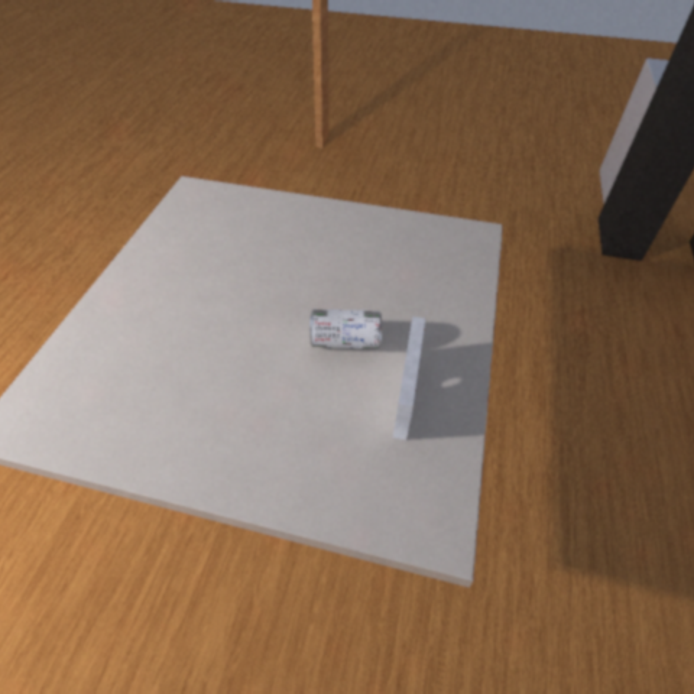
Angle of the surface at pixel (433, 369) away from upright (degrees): 90 deg
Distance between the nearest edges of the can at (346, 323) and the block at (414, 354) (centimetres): 4.6 centimetres
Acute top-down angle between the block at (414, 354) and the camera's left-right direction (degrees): 79 deg
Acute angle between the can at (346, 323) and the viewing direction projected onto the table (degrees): 90 deg
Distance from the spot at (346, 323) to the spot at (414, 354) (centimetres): 14.1 centimetres
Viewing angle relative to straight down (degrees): 41 deg
